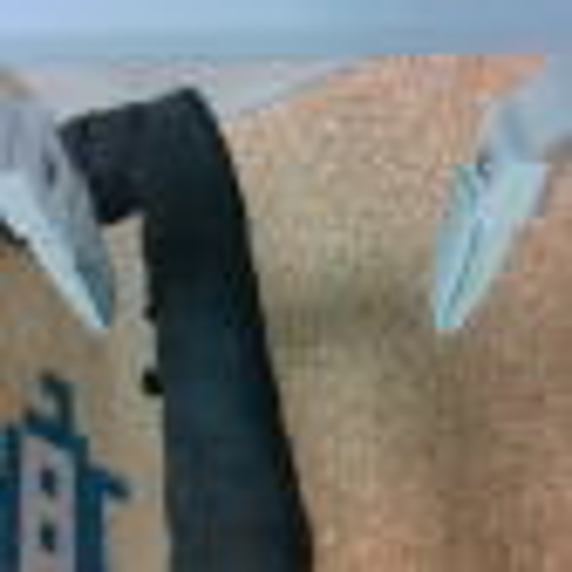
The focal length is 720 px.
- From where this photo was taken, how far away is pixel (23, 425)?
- ~8.4 inches.
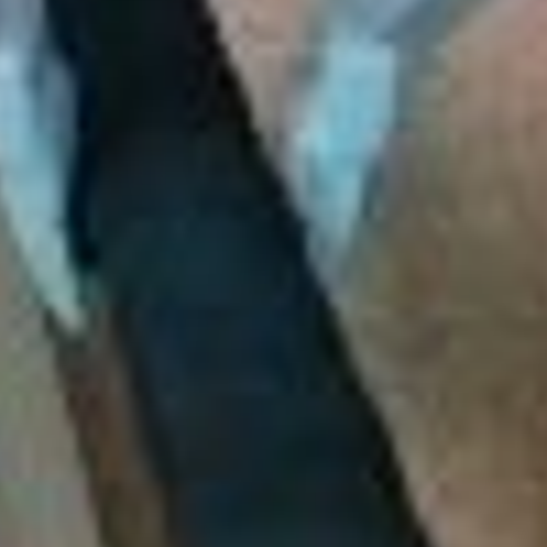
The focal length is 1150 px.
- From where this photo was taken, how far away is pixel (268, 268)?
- ~6.5 inches.
